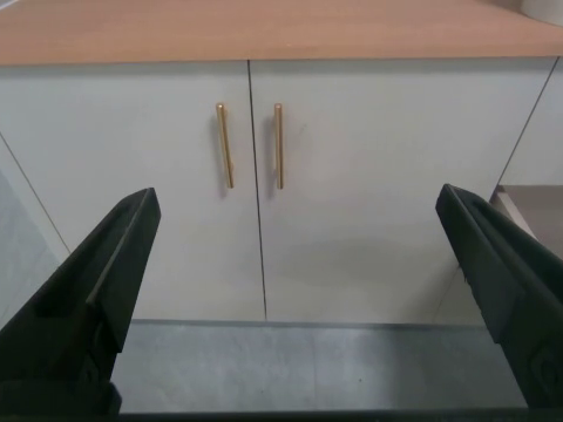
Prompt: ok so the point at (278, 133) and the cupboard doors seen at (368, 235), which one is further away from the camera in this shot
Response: Of the point at (278, 133) and the cupboard doors seen at (368, 235), the more distant from the viewpoint is the cupboard doors seen at (368, 235).

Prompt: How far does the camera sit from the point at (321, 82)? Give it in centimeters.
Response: In camera coordinates, the point at (321, 82) has a depth of 52.9 centimeters.

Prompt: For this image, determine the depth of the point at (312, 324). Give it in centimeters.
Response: The point at (312, 324) sits 106.9 centimeters from the camera.

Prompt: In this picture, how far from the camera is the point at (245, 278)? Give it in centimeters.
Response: From where the picture was taken, the point at (245, 278) is about 84.7 centimeters away.

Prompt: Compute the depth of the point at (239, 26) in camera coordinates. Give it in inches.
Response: Relative to the camera, the point at (239, 26) sits at a depth of 21.9 inches.

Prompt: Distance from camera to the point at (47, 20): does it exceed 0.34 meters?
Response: Yes.

